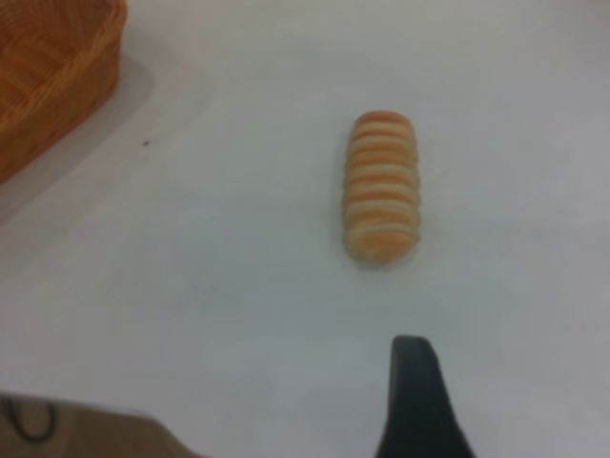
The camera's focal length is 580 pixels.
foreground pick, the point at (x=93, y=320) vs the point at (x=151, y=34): The point at (x=93, y=320).
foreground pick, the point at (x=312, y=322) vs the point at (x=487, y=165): The point at (x=312, y=322).
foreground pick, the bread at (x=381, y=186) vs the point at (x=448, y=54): The bread at (x=381, y=186).
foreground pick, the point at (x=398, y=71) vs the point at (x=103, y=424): The point at (x=103, y=424).
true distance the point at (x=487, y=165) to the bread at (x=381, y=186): 121 millimetres.
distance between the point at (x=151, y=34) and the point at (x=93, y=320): 328 millimetres.
